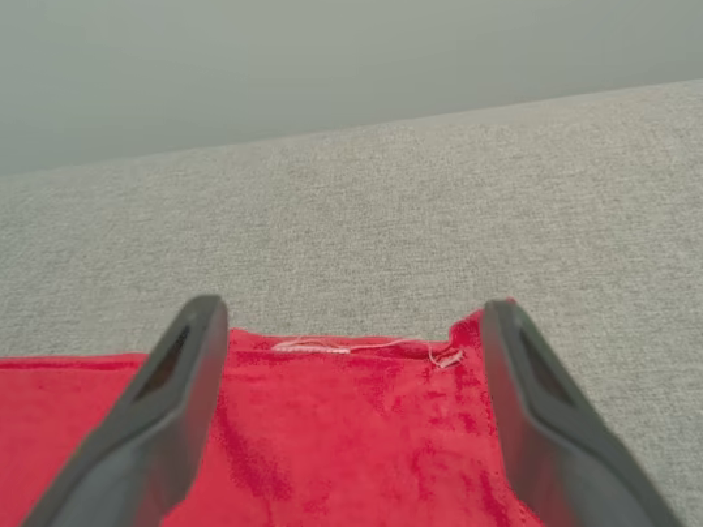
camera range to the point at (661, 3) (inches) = 20.7
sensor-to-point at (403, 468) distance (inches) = 7.4
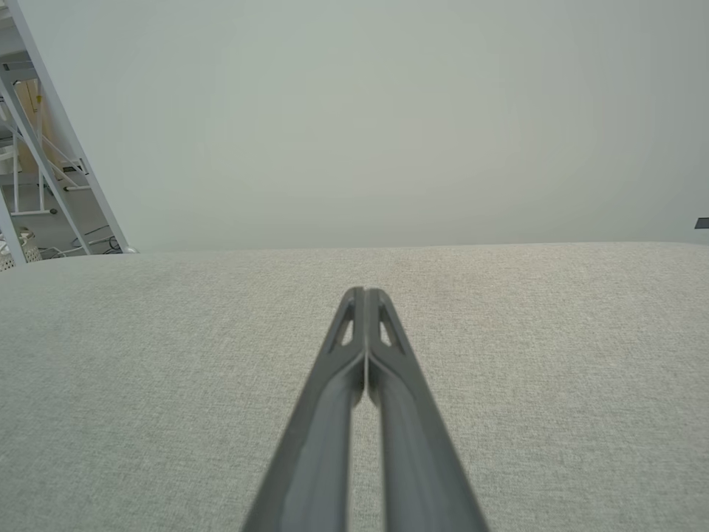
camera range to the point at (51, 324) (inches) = 14.6
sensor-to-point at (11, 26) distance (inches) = 28.9
